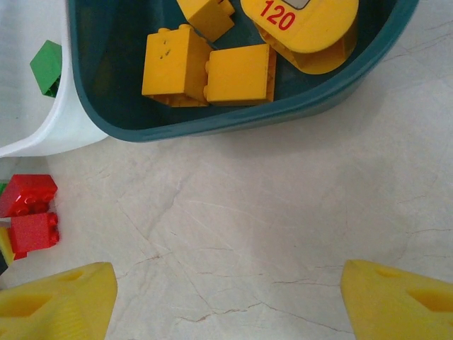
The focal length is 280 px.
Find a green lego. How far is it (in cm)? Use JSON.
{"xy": [48, 67], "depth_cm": 24.2}
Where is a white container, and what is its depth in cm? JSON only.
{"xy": [56, 135], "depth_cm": 17.8}
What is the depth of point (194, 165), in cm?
19.5
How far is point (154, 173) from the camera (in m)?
0.210
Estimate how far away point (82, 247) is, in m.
0.244
